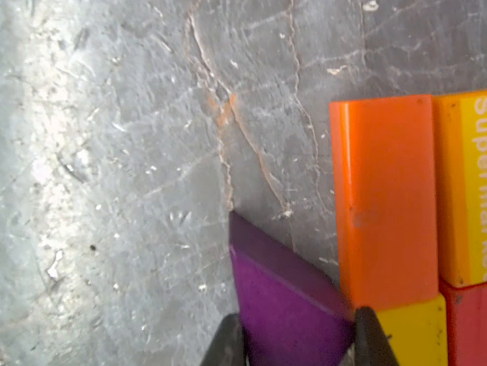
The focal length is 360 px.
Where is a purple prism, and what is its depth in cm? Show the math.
Location: (296, 313)
Edges: (245, 341), (352, 321)
Apparent size = sqrt((352 - 245)^2 + (341 - 321)^2) = 109 px
Physical size ≈ 2.7 cm
Depth = focal length * physical size / apparent size = 360 * 2.7 / 109 = 8.9 cm
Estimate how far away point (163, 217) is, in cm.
10.8
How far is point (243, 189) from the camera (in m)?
0.11
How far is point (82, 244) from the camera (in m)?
0.10
